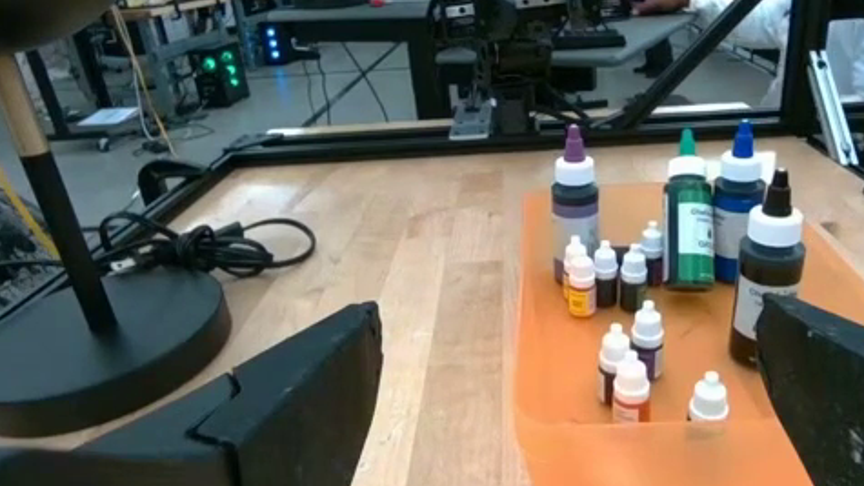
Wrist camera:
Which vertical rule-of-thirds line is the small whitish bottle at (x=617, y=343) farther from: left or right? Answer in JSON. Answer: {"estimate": "left"}
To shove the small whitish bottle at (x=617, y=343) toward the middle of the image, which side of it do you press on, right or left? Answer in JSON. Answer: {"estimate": "right"}
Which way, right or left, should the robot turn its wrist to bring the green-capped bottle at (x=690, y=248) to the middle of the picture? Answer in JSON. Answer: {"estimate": "right"}
